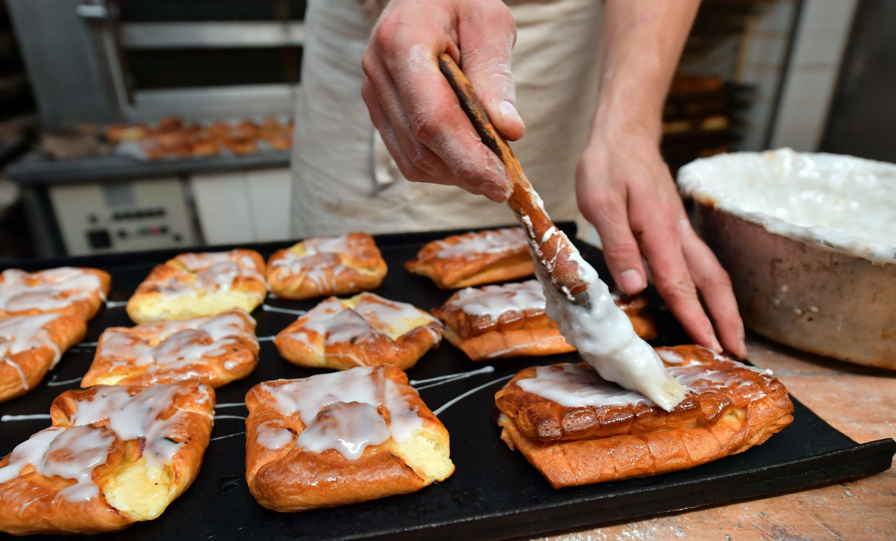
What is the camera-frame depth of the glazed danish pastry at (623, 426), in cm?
47.6
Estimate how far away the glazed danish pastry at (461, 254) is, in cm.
67.2
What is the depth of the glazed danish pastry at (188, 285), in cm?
64.2
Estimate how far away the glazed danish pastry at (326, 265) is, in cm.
66.5
